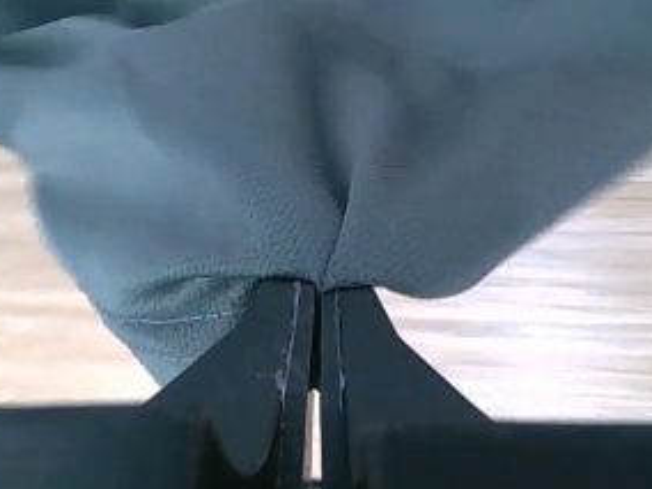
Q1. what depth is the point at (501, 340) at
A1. It's about 328 millimetres away.

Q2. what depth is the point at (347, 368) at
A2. It's about 97 millimetres away.

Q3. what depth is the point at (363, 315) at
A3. It's about 116 millimetres away.

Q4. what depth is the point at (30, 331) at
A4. It's about 387 millimetres away.

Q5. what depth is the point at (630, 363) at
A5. It's about 317 millimetres away.

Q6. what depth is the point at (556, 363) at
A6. It's about 324 millimetres away.

